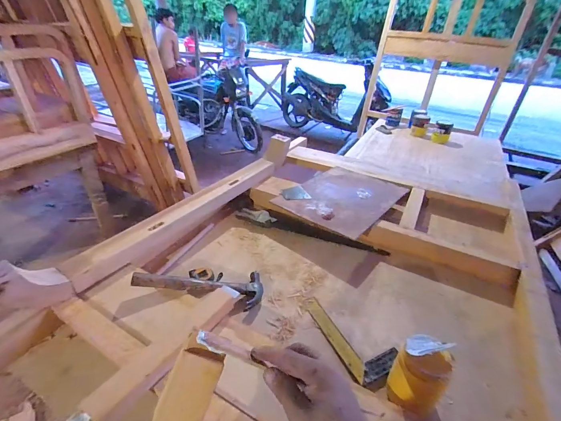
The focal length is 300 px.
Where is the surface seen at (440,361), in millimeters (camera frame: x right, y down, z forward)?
(274, 257, 507)

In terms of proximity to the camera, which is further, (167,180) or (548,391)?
(167,180)

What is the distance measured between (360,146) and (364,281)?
1.07 m

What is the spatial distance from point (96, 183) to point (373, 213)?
1.74 metres

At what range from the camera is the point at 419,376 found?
0.52 metres

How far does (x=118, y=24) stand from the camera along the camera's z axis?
1.55 m

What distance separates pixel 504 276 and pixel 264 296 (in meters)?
0.67

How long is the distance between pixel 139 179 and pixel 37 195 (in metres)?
0.91

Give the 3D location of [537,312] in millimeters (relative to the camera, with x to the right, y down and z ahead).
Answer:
(614, 244, 708)

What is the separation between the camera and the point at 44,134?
1553mm

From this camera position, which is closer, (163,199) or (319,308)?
(319,308)

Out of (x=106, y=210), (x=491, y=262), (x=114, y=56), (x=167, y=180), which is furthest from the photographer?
(x=167, y=180)

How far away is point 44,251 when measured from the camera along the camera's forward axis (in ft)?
7.12

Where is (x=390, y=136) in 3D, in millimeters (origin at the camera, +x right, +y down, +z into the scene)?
(674, -452, 1810)

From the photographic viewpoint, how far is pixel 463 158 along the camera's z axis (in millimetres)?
1510

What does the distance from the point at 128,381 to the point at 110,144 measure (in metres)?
2.12

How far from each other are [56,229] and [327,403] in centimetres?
265.5

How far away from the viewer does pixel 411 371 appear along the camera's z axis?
0.53 m

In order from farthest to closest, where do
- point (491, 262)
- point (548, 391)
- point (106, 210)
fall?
point (106, 210)
point (491, 262)
point (548, 391)

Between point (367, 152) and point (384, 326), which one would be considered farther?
point (367, 152)

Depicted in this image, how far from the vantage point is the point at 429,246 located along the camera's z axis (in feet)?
2.98

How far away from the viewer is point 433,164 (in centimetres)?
145.0

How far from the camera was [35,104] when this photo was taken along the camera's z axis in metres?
1.50
